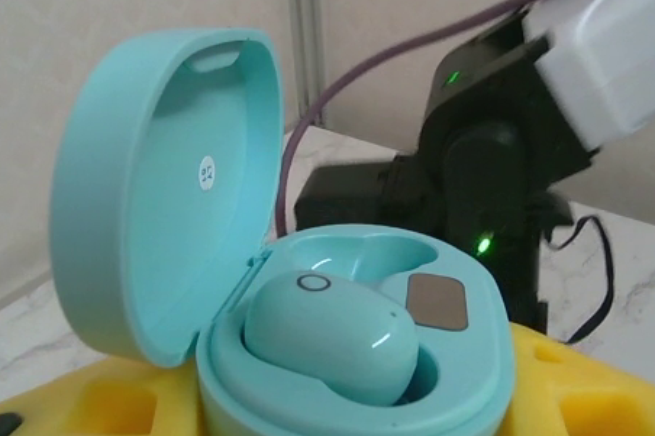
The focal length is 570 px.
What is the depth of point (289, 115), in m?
0.901
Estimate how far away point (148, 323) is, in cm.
6.7
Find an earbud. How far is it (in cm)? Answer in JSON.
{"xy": [318, 325], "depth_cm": 6.3}
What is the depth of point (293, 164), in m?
0.772
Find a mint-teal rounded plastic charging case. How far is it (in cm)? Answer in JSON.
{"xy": [170, 161], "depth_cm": 7.6}
